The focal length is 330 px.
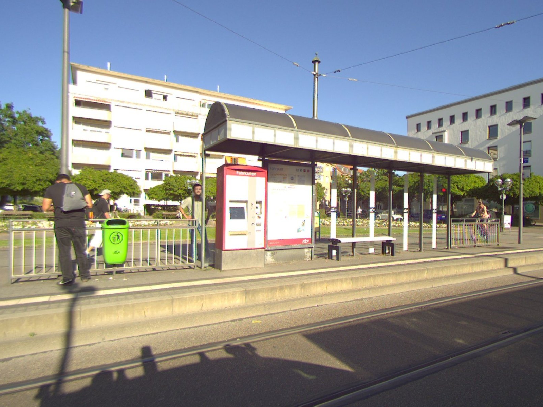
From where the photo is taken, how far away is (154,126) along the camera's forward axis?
48356 mm

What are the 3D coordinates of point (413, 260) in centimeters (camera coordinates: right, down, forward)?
(314, 122, 723)

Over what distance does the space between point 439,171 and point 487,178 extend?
1385 inches

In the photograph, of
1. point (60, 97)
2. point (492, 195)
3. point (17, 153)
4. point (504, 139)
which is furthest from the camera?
point (504, 139)

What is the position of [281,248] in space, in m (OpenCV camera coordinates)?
(0.23, 0.95, 7.40)

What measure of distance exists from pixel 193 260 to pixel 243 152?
2537 millimetres

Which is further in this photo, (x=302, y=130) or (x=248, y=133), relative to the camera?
(x=302, y=130)

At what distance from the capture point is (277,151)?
7456 millimetres

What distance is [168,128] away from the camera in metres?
49.1

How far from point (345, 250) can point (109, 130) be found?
44.3 metres

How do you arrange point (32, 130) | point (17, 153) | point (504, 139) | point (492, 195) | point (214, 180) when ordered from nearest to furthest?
1. point (214, 180)
2. point (17, 153)
3. point (492, 195)
4. point (504, 139)
5. point (32, 130)

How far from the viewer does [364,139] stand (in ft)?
22.3

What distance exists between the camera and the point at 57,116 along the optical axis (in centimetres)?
554

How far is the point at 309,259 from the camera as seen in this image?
7.38m

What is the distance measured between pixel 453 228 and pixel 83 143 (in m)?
43.7

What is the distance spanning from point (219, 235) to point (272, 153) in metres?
2.16

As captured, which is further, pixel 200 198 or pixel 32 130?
pixel 32 130

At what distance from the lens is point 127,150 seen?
51.6 meters

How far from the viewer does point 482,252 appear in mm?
8520

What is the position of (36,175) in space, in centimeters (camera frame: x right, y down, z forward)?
(-1879, -214, 2780)

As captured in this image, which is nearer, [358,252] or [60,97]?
[60,97]

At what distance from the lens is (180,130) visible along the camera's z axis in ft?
164

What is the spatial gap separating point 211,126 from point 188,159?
46804mm
